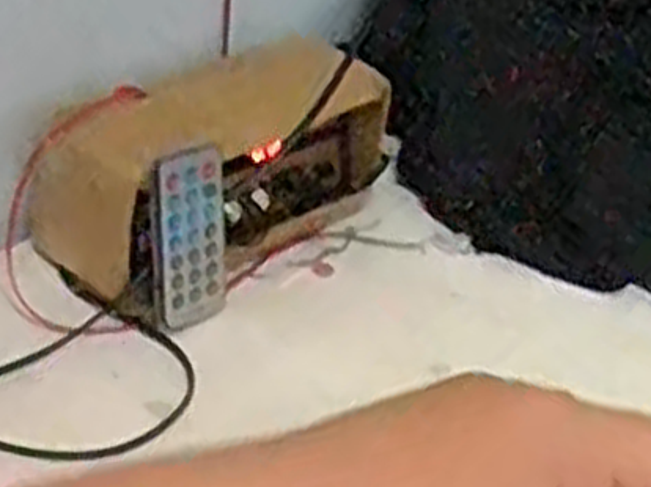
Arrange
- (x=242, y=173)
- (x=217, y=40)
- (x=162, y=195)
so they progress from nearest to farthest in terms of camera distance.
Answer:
(x=162, y=195) → (x=242, y=173) → (x=217, y=40)

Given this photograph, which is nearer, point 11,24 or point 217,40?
point 11,24

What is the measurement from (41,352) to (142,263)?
0.062 m

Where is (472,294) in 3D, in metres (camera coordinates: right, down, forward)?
(0.075, 0.027, 0.643)

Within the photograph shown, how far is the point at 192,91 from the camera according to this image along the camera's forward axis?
0.616m

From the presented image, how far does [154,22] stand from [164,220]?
13.7 cm

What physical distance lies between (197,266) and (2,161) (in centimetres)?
11.2

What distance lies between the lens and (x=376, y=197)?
26.90 inches

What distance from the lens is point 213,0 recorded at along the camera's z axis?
67.0cm

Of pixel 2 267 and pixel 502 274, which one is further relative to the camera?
pixel 502 274

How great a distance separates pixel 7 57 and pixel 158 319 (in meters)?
0.142

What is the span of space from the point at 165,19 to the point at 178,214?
0.136m

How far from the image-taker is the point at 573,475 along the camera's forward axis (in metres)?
0.256

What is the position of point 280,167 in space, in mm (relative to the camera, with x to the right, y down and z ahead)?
(-23, -39, 639)

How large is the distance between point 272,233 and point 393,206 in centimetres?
8.1

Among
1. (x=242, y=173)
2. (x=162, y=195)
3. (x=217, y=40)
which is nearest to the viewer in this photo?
(x=162, y=195)

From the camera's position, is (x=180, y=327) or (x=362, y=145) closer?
(x=180, y=327)

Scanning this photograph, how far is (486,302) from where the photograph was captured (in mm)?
637

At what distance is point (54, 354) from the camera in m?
0.552

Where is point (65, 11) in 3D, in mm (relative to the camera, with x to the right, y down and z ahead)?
(-124, -111, 589)

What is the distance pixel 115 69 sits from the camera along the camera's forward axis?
637 millimetres

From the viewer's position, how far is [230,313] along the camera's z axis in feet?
1.970

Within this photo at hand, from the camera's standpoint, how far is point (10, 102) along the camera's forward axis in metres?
0.586
